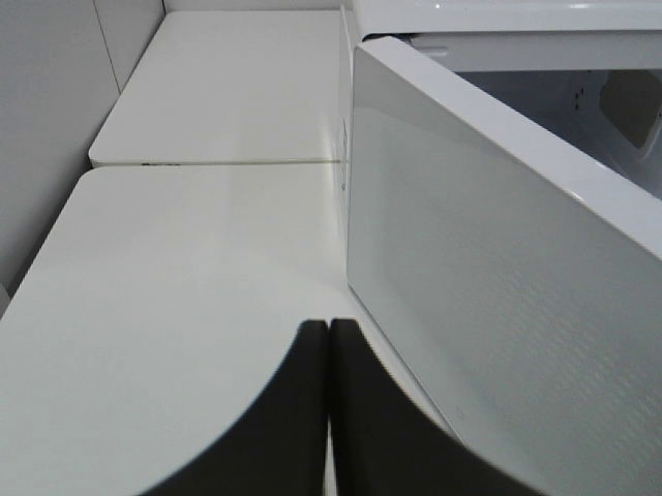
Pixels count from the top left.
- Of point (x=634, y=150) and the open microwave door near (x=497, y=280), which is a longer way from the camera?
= point (x=634, y=150)
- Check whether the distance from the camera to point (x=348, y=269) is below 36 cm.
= No.
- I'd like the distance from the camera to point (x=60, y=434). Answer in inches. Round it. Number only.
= 16
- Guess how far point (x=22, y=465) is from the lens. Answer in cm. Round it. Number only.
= 38
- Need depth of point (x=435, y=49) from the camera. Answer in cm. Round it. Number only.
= 35
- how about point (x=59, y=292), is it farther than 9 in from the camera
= Yes.
